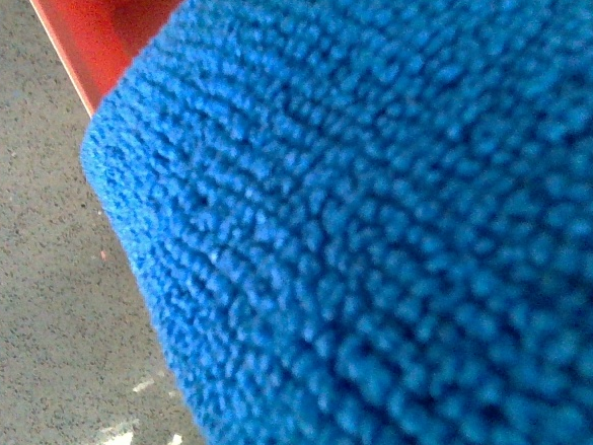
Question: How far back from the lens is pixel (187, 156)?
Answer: Approximately 2.9 inches

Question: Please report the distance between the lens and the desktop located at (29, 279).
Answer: Approximately 12.7 inches

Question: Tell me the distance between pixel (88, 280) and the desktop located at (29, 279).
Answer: Approximately 1.8 inches

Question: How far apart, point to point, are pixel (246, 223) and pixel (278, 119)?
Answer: Approximately 0.7 inches

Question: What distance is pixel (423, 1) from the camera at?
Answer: Approximately 2.4 inches

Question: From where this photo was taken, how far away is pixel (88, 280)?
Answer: Approximately 12.8 inches

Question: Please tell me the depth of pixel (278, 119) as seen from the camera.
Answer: Approximately 2.6 inches

